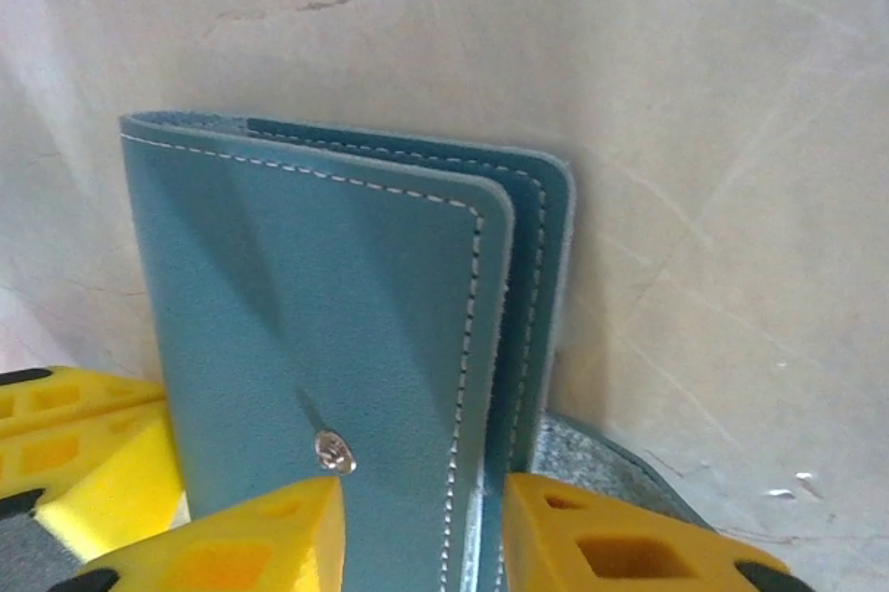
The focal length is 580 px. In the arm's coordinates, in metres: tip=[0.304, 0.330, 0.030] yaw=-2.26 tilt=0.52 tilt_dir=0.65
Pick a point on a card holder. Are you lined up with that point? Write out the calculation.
Card holder: pixel (354, 287)
Spot straight below the gripper: (427, 500)
Error right in the image ≈ -0.011 m
Error up in the image ≈ 0.037 m
Image right, in the arm's axes = (cos(yaw), sin(yaw)) = (cos(-2.26), sin(-2.26)) = (-0.636, -0.772)
Image up, in the arm's axes = (-sin(yaw), cos(yaw)) = (0.772, -0.636)
Move = error right × image right + error up × image up = -0.011 × (-0.636, -0.772) + 0.037 × (0.772, -0.636) = (0.036, -0.015) m
New position = tip + move = (0.304, 0.330) + (0.036, -0.015) = (0.340, 0.315) m
Distance to move = √(0.036² + (-0.015)²) = 0.039 m
Lined up (within 0.02 m)? 0.039 ≥ 0.02, so no
